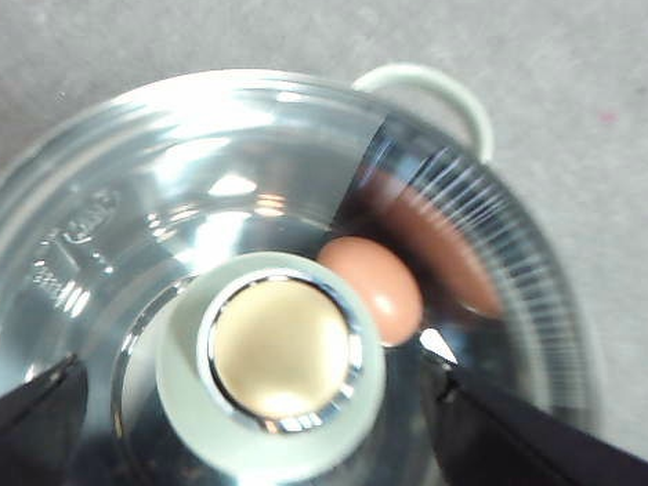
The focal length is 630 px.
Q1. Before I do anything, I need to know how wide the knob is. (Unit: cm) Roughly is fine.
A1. 4 centimetres

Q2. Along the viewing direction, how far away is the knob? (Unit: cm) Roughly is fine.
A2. 17 centimetres

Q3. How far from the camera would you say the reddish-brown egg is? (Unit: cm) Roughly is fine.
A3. 29 centimetres

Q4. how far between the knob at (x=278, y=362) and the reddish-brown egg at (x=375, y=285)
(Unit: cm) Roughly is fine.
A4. 13 centimetres

